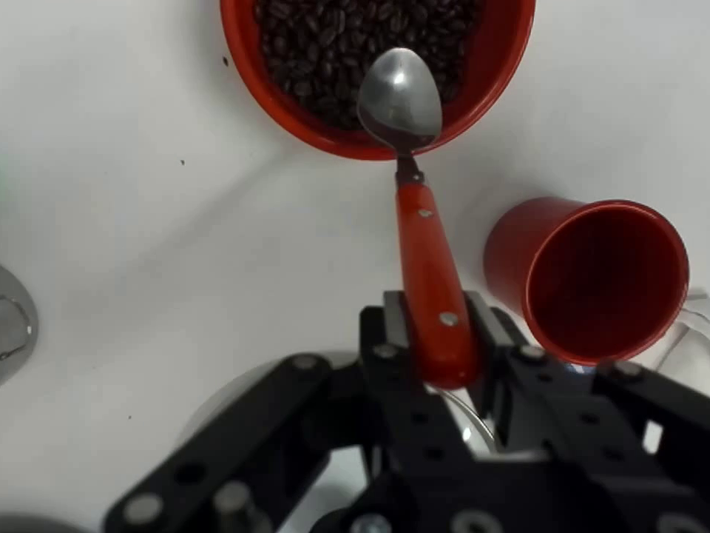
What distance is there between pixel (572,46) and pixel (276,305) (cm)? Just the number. 25.3
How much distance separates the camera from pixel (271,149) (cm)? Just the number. 34.2
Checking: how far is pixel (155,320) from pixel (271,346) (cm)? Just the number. 7.9
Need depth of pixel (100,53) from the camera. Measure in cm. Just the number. 31.9
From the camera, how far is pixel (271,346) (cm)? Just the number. 36.9
